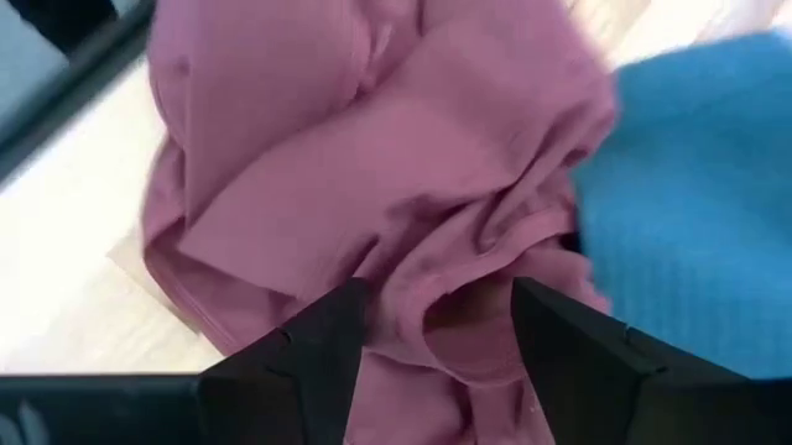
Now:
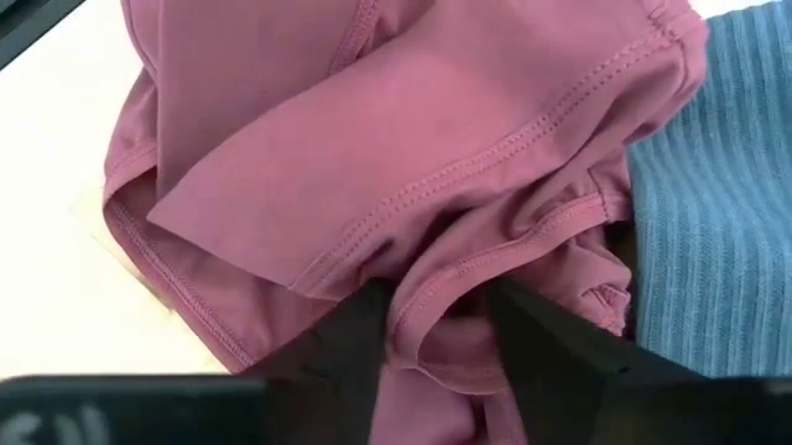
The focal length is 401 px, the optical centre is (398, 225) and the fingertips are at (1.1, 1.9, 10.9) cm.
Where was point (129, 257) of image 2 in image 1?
[164, 293]
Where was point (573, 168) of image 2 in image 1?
[524, 187]
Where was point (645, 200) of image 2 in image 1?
[592, 214]
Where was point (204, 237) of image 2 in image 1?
[223, 259]
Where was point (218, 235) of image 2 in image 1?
[234, 256]
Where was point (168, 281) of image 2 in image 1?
[195, 307]
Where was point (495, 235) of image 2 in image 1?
[467, 248]
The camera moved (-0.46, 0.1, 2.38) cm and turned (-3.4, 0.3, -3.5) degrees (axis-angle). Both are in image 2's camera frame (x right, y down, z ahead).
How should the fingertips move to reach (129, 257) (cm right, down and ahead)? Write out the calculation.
In image 1: (164, 293)
Lens distortion: small
Without the rotation = (164, 293) rotated by (3.4, -0.3, 3.5) degrees = (160, 255)
Parallax in x = 160 - 129 = 31 px
Pixels from centre = 160 - 398 = -238 px
Depth = (focal length * move right - pixels from centre * move ahead) / parallax = (401 * (-0.46) - (-238) * 2.38) / 31 = (-184.46 - (-566.44)) / 31 = 381.98 / 31 = 12.3 cm
Right of the camera ~ -8.4 cm
Down from the camera ~ 1.0 cm
From the fingertips = (right, down, depth) - fingertips = (-8.4, 1.0, 12.3) - (1.1, 1.9, 10.9) = (-9.5, -0.9, 1.4) cm
Between the fingers? no
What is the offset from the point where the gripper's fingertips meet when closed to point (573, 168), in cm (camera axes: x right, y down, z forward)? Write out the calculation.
In image 1: (524, 187)
Lens distortion: small
Without the rotation = (524, 187) rotated by (3.4, -0.3, 3.5) degrees = (525, 171)
Parallax in x = 525 - 573 = -48 px
Pixels from centre = 525 - 398 = 127 px
Depth = (focal length * move right - pixels from centre * move ahead) / parallax = (401 * (-0.46) - 127 * 2.38) / (-48) = (-184.46 - 302.26) / (-48) = -486.72 / (-48) = 10.1 cm
Right of the camera = (x - centre x) * depth / focal length = (573 - 398) * 10.1 / 401 = 4.4 cm
Down from the camera = (y - centre y) * depth / focal length = (168 - 225) * 10.1 / 401 = -1.4 cm
From the fingertips = (right, down, depth) - fingertips = (4.4, -1.4, 10.1) - (1.1, 1.9, 10.9) = (3.3, -3.3, -0.8) cm
Between the fingers? no
